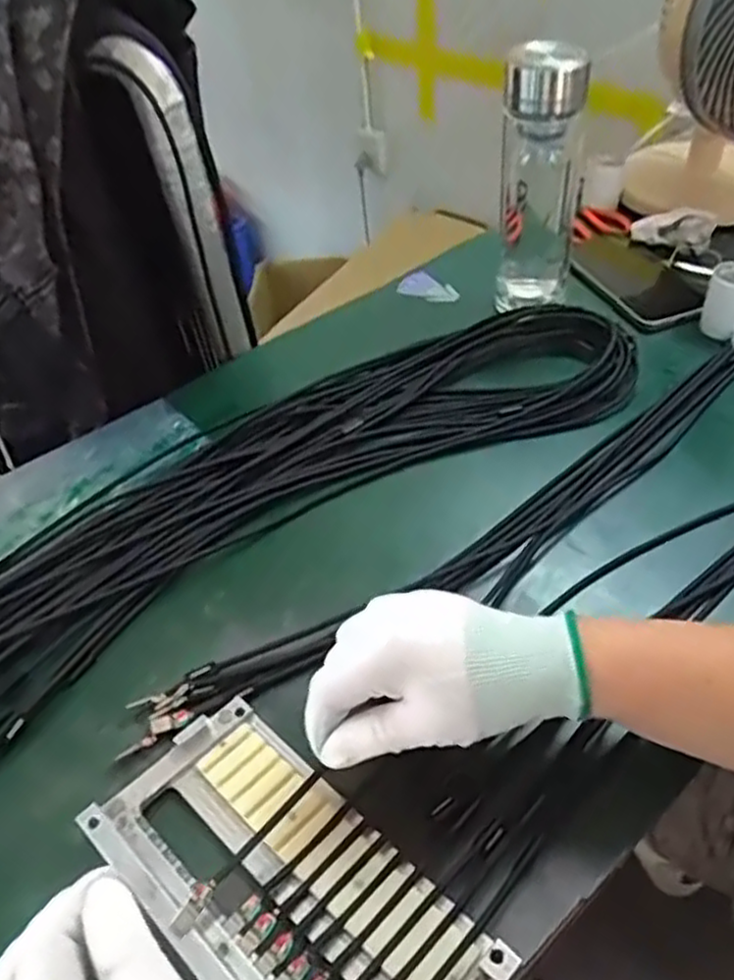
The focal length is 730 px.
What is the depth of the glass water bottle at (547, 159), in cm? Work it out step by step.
Opposite edges: (549, 41), (520, 308)
Physical size ≈ 22.9 cm
Apparent size = sqrt((549 - 520)^2 + (308 - 41)^2) = 269 px
Distance = focal length * physical size / apparent size = 730 * 22.9 / 269 = 62.1 cm
